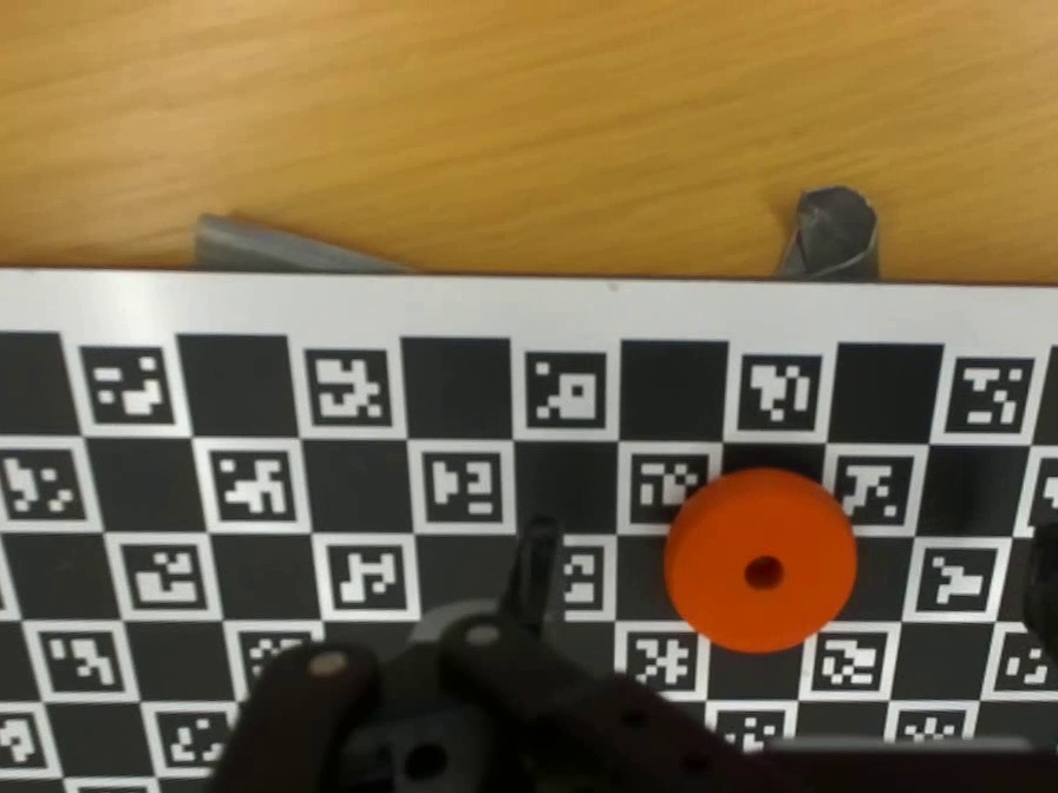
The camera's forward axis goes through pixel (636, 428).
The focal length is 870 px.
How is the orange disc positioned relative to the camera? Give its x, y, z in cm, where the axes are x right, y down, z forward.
(2.4, 2.4, 16.3)

